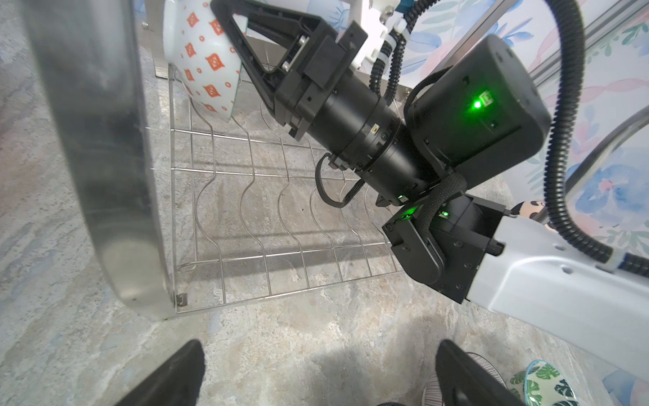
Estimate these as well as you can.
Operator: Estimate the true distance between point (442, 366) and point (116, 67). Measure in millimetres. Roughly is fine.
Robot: 134
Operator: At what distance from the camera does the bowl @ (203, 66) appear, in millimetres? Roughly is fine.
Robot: 192
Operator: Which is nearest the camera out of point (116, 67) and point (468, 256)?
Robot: point (116, 67)
